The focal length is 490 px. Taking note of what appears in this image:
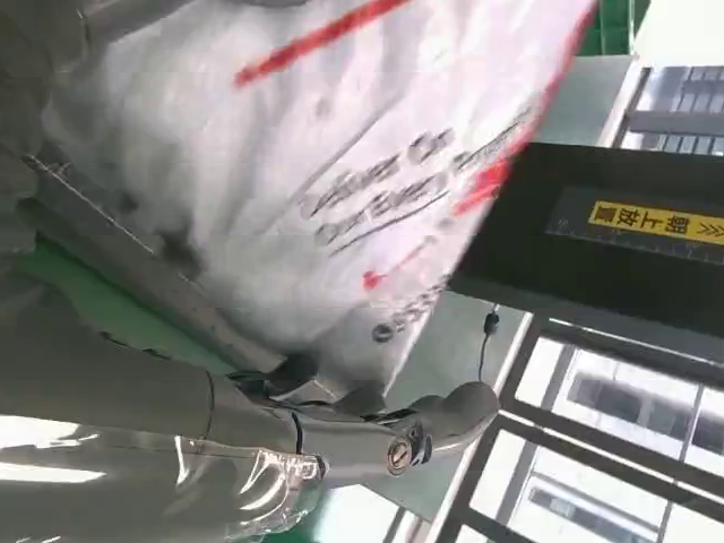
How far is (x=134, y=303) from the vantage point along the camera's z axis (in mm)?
226

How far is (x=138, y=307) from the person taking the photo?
228 mm

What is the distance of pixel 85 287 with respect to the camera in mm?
206

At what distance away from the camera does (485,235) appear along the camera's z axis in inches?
15.74

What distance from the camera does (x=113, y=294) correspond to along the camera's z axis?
21.7cm

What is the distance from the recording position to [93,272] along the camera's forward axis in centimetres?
20.5

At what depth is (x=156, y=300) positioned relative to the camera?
8.99 inches

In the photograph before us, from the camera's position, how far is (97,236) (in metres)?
0.196

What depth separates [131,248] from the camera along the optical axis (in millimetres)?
208

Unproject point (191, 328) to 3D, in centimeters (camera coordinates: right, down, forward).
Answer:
(-8.8, 3.0, 25.3)
